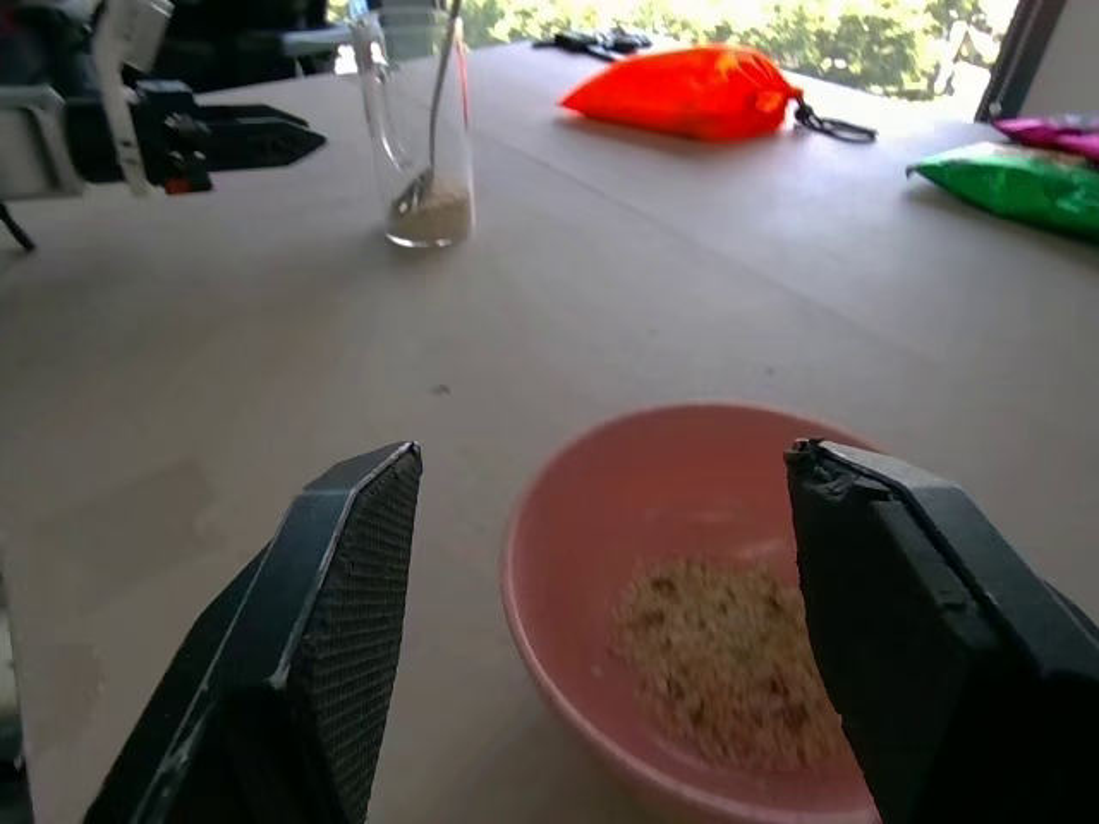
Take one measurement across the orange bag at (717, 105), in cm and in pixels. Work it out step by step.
Real size: about 7.7 cm
Edge pixels: (717, 45), (717, 141)
Size in pixels = 141 - 45 = 96 px
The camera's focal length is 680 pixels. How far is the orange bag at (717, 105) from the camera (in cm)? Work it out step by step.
Depth = focal length * real size / size in pixels = 680 * 7.7 / 96 = 54.5 cm
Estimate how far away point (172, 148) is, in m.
0.360
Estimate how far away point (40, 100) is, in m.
0.334
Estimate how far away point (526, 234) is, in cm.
43.7
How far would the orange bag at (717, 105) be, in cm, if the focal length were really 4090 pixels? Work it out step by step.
Depth = focal length * real size / size in pixels = 4090 * 7.7 / 96 = 328.1 cm
